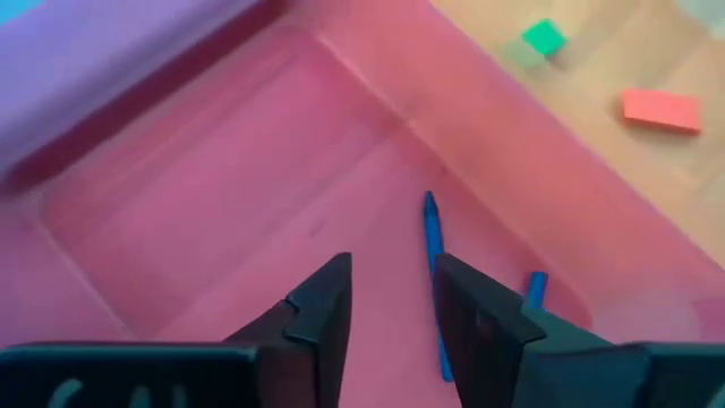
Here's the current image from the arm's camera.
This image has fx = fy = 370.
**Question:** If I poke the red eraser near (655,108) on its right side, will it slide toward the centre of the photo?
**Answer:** yes

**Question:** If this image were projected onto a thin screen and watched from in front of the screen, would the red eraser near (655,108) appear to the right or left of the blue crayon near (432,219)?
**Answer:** right

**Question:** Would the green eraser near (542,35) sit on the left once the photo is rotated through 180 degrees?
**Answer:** yes

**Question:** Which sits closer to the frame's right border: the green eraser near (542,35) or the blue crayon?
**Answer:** the green eraser

